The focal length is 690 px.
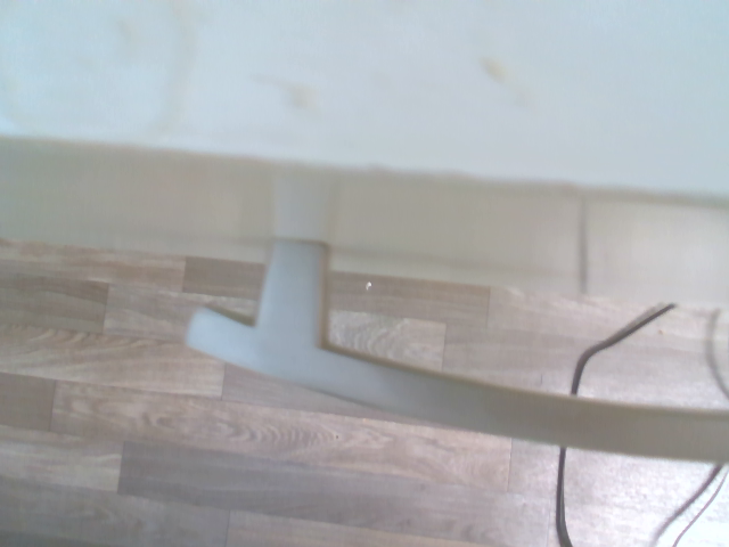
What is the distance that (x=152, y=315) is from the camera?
90.9 centimetres

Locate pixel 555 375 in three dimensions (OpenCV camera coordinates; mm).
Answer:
(236, 134, 866)

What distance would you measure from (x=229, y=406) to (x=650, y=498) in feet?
1.753

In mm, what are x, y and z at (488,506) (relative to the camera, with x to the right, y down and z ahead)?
(151, 296, 861)

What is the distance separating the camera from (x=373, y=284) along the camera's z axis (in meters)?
0.891

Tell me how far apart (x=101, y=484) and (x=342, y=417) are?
12.80 inches

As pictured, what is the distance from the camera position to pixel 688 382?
2.804ft

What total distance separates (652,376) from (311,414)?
1.399ft

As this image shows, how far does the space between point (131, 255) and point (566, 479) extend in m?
0.625

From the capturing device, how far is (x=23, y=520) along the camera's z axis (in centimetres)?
90.9

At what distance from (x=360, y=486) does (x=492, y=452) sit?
0.561 ft

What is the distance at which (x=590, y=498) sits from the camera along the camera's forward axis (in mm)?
853

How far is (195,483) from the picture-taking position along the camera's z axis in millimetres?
892

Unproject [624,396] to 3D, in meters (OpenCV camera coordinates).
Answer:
(0.320, 0.158, 0.860)

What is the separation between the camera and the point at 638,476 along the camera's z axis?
85.1 centimetres

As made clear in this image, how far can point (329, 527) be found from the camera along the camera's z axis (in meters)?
0.874

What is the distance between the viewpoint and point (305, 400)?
2.915 feet

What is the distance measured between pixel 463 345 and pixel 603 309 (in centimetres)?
18.0
